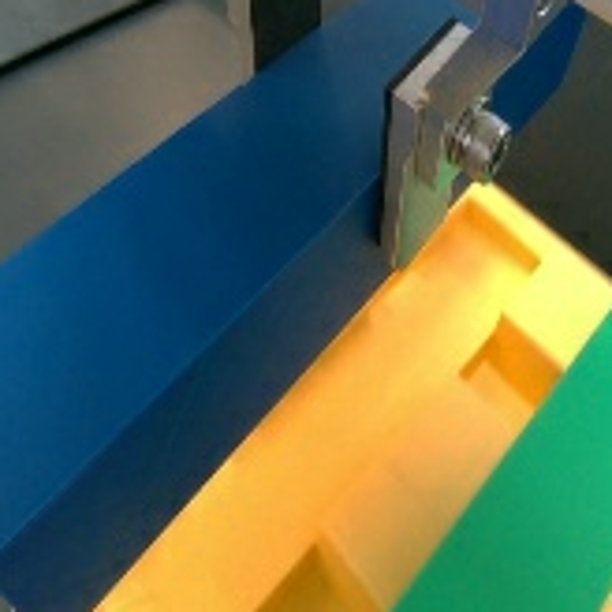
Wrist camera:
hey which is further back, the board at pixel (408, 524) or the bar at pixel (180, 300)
board

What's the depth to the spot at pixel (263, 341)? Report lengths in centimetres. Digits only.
11.3

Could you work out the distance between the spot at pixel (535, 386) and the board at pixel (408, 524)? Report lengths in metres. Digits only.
0.082

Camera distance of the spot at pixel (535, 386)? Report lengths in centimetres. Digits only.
23.5

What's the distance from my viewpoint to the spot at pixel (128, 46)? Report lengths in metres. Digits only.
0.407

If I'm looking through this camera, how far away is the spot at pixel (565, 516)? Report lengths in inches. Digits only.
6.3

